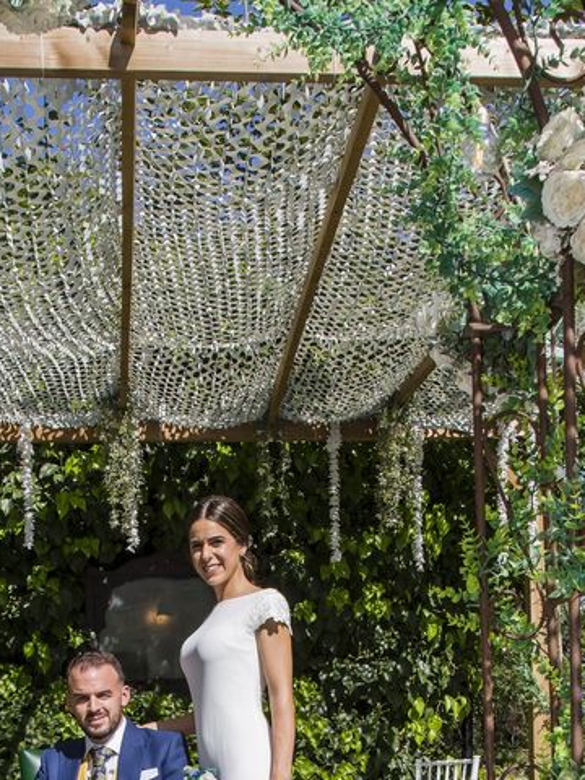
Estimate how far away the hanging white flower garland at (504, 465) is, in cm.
415.2
